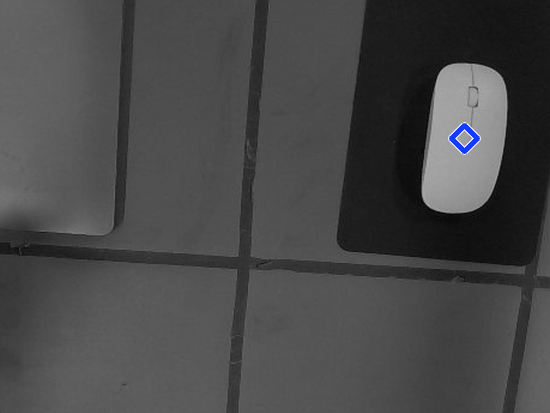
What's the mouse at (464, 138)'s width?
Approximately 6.0 cm.
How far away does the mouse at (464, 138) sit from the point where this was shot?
Approximately 42.0 cm.
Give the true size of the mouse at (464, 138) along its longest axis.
Approximately 11.3 cm.
